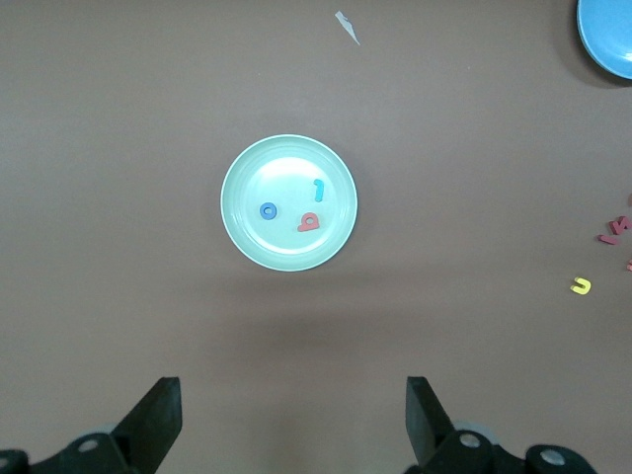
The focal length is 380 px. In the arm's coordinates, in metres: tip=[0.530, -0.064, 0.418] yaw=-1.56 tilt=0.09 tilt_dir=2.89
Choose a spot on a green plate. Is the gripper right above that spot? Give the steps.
Green plate: pixel (281, 168)
Where the gripper would land: (318, 235)
Offset right in the picture ≈ -0.052 m
Offset up in the picture ≈ 0.101 m
Picture right, in the arm's axes = (cos(yaw), sin(yaw)) = (cos(-1.56), sin(-1.56)) = (0.011, -1.000)
Picture up, in the arm's axes = (-sin(yaw), cos(yaw)) = (1.000, 0.011)
Move = offset right · picture right + offset up · picture up = -0.052 · (0.011, -1.000) + 0.101 · (1.000, 0.011) = (0.100, 0.053) m
Goal = tip + move = (0.530, -0.064) + (0.100, 0.053) = (0.630, -0.011) m
Length of the move = √(0.100² + 0.053²) = 0.113 m
Lined up (within 0.02 m)? 0.113 ≥ 0.02, so no
